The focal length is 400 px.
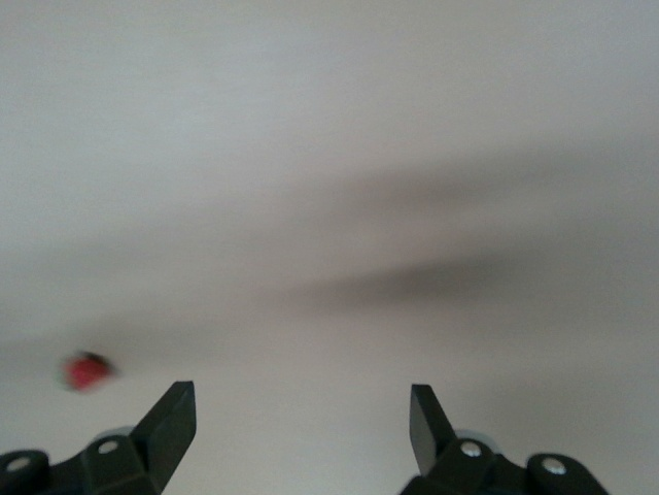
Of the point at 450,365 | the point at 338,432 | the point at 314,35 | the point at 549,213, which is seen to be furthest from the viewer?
the point at 338,432

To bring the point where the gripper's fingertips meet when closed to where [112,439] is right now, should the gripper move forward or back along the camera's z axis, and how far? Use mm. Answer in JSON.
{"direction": "back", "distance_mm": 53}

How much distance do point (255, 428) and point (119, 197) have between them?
0.241 m

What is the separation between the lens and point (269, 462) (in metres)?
0.389

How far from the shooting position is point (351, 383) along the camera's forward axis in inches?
14.13

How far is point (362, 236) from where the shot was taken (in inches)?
12.58

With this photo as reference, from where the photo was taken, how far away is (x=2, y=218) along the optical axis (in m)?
0.327

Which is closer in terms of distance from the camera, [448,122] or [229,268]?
[448,122]

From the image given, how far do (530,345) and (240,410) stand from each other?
10.55 inches

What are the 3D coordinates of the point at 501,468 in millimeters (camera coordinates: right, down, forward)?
(45, 58, 104)

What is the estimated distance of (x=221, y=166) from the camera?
308 millimetres

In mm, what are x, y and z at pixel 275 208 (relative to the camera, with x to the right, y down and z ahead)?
(-45, -32, 316)

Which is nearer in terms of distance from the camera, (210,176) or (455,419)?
(210,176)

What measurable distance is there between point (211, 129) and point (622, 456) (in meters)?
0.466

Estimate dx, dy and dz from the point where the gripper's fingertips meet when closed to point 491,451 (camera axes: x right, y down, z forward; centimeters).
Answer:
(5.4, -0.5, -5.7)

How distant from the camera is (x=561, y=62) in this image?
0.910 ft

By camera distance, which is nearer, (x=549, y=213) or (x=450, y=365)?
(x=549, y=213)

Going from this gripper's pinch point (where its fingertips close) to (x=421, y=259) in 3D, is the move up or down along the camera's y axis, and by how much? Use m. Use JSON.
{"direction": "up", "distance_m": 0.051}

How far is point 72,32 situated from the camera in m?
0.285

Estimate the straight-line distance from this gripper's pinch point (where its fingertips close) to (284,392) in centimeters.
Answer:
21.5

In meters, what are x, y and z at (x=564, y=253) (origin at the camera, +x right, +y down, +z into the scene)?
(0.186, 0.003, 0.317)

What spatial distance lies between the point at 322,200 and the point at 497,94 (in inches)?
5.86

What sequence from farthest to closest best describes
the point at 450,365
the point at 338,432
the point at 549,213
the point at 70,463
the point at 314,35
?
1. the point at 338,432
2. the point at 450,365
3. the point at 549,213
4. the point at 314,35
5. the point at 70,463

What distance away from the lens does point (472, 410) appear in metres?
0.362

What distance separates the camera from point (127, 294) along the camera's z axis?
0.343m

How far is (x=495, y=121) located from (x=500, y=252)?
10.1 centimetres

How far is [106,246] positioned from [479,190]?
0.306 m
